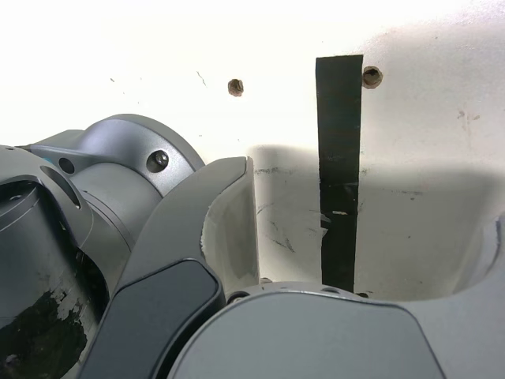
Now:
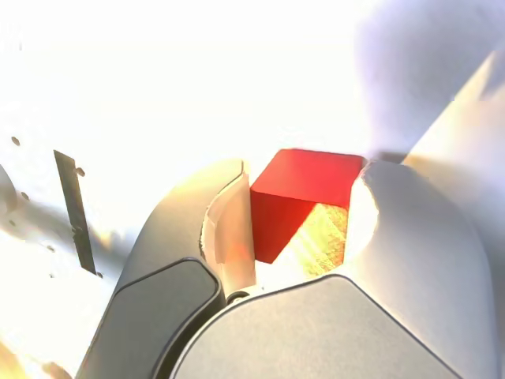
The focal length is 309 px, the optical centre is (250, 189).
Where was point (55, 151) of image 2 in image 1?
[318, 59]
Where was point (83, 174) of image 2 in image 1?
[373, 84]
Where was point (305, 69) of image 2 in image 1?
out of view
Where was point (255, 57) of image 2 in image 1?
out of view
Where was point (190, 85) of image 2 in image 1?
out of view
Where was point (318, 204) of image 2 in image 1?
out of view
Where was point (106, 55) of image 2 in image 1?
out of view
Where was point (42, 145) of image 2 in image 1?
[290, 65]
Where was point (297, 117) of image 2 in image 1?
out of view
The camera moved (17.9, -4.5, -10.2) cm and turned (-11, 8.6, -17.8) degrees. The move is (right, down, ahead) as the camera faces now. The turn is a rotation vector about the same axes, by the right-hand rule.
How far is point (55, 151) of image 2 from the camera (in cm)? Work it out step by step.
In image 1: (318, 59)
Lens distortion: small
Corrected for the turn = (318, 59) rotated by (11, -8.6, 17.8) degrees = (323, 12)
Parallax in x = 323 - 55 = 268 px
Pixels from centre = 323 - 250 = 73 px
Depth = (focal length * move right - pixels from centre * move ahead) / parallax = (309 * 17.9 - 73 * (-10.2)) / 268 = (5531.1 - (-744.6)) / 268 = 6275.7 / 268 = 23.4 cm
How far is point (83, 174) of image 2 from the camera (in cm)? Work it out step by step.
In image 1: (373, 84)
Lens distortion: small
Corrected for the turn = (373, 84) rotated by (11, -8.6, 17.8) degrees = (365, 60)
Parallax in x = 365 - 83 = 282 px
Pixels from centre = 365 - 250 = 115 px
Depth = (focal length * move right - pixels from centre * move ahead) / parallax = (309 * 17.9 - 115 * (-10.2)) / 282 = (5531.1 - (-1173)) / 282 = 6704.1 / 282 = 23.8 cm
